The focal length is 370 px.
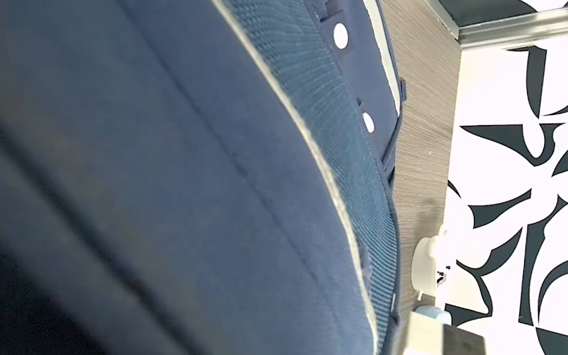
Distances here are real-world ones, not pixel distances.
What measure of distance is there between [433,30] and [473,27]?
0.177m

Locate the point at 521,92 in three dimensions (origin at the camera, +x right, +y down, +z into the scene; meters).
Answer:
(0.420, -0.138, 0.639)

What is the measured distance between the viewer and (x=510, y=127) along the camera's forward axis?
2.114 ft

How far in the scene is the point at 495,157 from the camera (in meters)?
0.655

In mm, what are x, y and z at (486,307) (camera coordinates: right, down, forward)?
(377, 224, 634)

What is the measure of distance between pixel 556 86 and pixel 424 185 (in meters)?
0.281

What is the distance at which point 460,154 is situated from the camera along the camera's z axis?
698 mm

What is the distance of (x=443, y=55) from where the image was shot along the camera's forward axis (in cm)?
59.8

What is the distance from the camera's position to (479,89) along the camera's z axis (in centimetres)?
68.9

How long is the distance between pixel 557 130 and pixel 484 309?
31.7cm

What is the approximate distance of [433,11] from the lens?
1.980 feet

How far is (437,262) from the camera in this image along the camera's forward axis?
0.533m

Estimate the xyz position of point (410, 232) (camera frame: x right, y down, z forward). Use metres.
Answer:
(0.195, 0.079, 0.547)

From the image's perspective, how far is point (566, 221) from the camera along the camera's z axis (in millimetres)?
568

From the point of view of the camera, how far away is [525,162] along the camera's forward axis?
62.2cm
